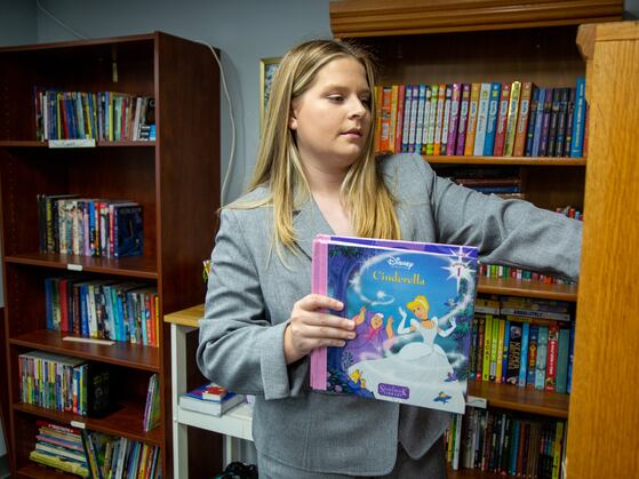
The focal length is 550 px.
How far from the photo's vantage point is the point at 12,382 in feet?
8.57

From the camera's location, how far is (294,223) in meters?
1.00

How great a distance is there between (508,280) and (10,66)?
232 centimetres

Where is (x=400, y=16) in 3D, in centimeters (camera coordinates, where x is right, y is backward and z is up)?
(26, -174, 71)

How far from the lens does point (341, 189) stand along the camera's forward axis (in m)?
1.04

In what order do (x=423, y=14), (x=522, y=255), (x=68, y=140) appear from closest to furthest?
(x=522, y=255) → (x=423, y=14) → (x=68, y=140)

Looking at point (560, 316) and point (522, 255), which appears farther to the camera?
point (560, 316)

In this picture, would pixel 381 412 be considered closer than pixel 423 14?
Yes

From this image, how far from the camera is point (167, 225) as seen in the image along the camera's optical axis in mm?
2183

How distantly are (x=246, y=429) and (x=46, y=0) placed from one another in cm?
237

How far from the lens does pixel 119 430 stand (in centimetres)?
237

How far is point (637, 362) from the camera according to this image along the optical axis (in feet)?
1.68

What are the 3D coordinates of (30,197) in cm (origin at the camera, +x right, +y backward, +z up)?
(-138, -262, 20)

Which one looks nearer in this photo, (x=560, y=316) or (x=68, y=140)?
(x=560, y=316)

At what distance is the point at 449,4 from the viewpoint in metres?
1.68

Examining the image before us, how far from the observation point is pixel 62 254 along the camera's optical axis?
259 cm

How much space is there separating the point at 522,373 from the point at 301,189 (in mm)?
1273

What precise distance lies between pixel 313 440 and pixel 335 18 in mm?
1379

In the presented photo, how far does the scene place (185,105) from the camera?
87.6 inches

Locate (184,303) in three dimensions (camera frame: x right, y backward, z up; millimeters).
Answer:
(-566, -2308, -269)

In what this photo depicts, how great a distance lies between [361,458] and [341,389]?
0.55 ft

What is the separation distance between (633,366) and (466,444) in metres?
1.64

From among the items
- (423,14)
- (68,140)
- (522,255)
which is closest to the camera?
(522,255)
